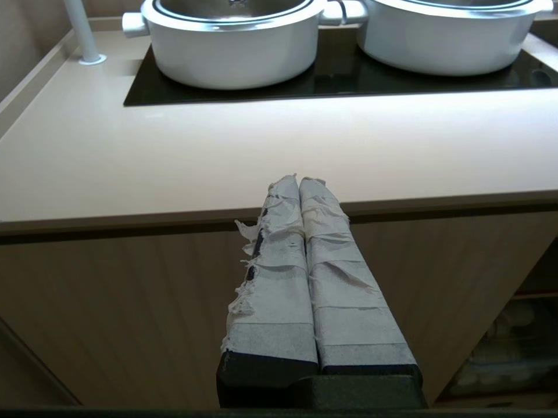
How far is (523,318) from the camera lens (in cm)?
112.2

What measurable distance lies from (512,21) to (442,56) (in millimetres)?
118

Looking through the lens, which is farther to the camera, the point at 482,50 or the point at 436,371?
the point at 436,371

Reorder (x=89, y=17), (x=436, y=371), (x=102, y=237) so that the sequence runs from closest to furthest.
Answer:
(x=102, y=237), (x=436, y=371), (x=89, y=17)

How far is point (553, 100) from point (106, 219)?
2.471 feet

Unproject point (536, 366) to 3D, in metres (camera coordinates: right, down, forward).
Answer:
(0.675, 0.415, 1.009)

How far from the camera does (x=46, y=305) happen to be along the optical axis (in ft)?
1.868

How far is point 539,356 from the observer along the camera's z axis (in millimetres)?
1004

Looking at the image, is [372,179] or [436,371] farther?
[436,371]

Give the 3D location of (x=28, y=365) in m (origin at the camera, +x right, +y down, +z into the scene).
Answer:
(-0.513, 0.321, 0.755)

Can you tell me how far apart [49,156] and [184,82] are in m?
0.274

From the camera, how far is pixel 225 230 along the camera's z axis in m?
0.485

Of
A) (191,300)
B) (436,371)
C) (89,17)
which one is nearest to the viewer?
(191,300)

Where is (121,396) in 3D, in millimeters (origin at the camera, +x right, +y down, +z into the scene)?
(-348, 416, 821)

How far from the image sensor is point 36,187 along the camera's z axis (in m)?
0.496

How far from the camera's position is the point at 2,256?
490 mm

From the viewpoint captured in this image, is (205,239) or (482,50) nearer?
(205,239)

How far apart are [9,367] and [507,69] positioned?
1138 millimetres

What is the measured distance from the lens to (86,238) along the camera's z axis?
47.5 cm

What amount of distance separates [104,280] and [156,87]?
1.252ft

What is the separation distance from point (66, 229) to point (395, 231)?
430 mm

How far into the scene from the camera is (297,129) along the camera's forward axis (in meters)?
0.605

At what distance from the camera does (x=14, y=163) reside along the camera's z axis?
0.538 m
